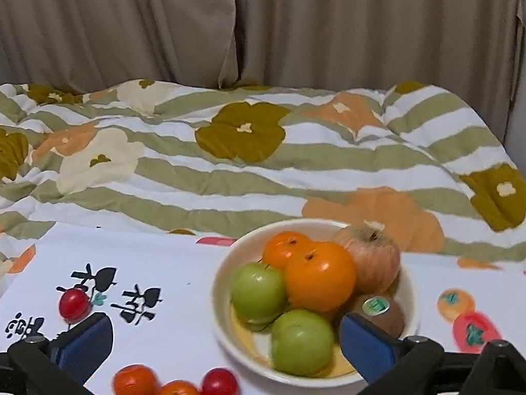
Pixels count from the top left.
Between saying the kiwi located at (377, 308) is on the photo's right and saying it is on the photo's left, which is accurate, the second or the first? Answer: The first.
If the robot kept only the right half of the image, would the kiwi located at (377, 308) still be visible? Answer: Yes.
